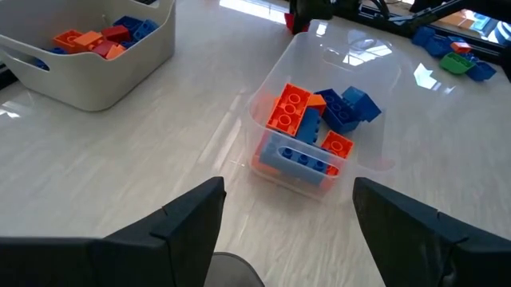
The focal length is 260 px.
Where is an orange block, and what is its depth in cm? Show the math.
Pixel: (286, 115)
Opposite edges: (276, 104), (302, 115)
Span in pixels = √((302 - 276)² + (115 - 104)²) = 28 px
Actual span ≈ 3.1 cm
Depth = focal length · actual span / span in pixels = 260 · 3.1 / 28 = 28.8 cm
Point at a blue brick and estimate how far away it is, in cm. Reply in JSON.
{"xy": [425, 33], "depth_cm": 53.3}
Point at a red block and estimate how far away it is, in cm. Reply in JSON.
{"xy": [116, 33], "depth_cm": 36.1}
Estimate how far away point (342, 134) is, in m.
0.339
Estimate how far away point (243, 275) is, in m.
0.146
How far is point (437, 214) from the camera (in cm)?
7.1
